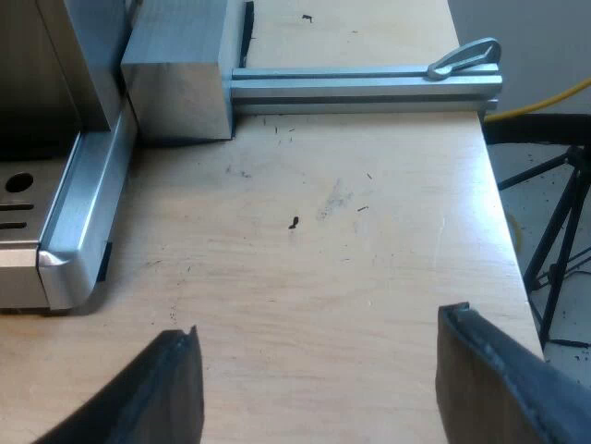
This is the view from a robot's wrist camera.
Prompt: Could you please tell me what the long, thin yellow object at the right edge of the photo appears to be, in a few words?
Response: A yellow cable or hose.

Prompt: Judging from the image, how far is the tripod leg located at (551, 232) from pixel (562, 179)?
Response: 21.6 inches.

Prompt: Does the tripod leg located at (551, 232) appear closer to the camera than pixel (562, 179) in this picture?
Response: Yep.

Prompt: Please give distance of pixel (75, 191) from pixel (296, 429).
Response: 8.5 inches.

Prompt: With pixel (75, 191) as zero, what's the depth of pixel (253, 45)?
Response: 7.9 inches.

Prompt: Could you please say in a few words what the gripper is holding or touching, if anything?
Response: Nothing, as far as visible.

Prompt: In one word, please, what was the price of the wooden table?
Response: Unknown

